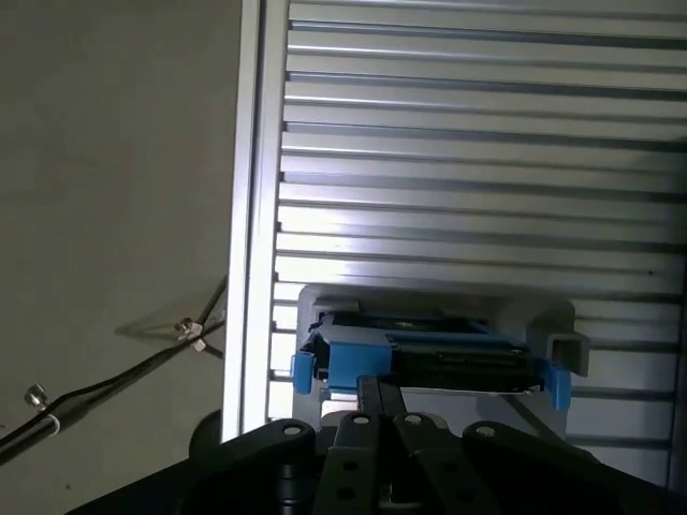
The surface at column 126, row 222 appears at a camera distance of 45 inches.
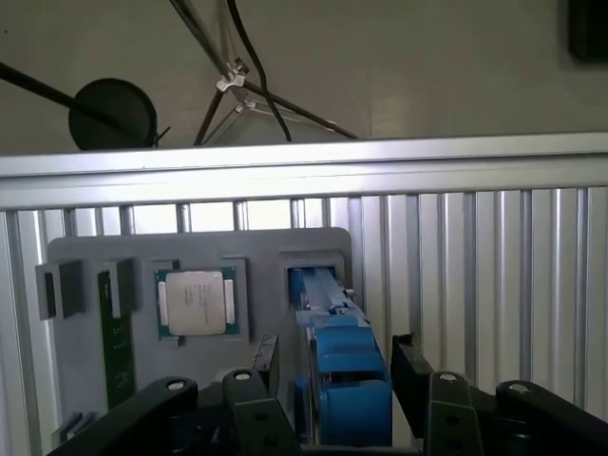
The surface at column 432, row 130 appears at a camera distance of 41 inches.
